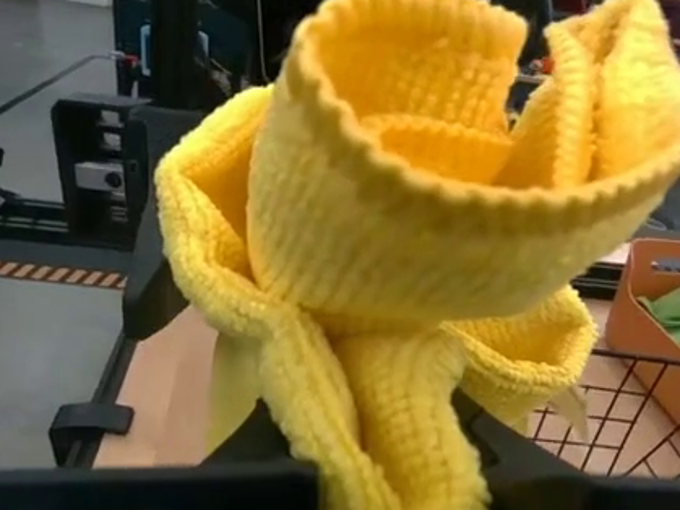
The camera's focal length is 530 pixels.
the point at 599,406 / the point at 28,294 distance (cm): 176.0
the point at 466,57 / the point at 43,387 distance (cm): 160.7
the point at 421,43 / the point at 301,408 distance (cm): 6.2
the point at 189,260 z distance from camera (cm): 8.6
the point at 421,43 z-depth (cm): 9.0
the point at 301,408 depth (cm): 6.9
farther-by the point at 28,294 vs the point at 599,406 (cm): 117.1
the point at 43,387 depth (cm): 139.9
